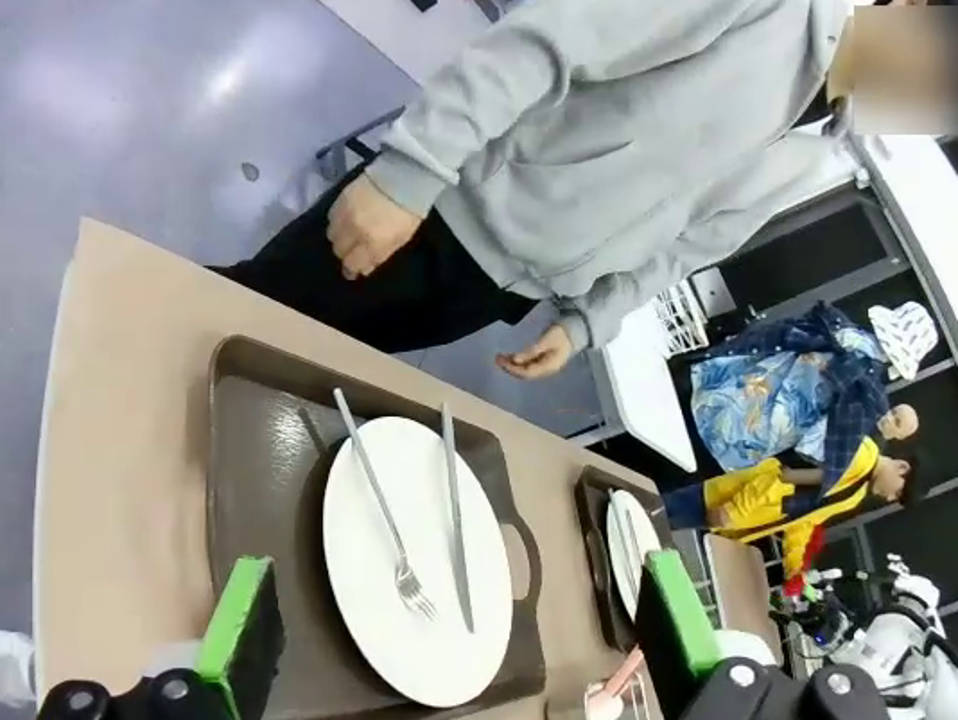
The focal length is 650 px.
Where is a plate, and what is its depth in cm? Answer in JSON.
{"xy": [429, 659], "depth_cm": 51.8}
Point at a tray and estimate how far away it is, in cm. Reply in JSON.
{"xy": [278, 435], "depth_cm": 48.7}
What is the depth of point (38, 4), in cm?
133.3
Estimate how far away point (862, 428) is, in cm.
169.4
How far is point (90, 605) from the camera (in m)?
0.312
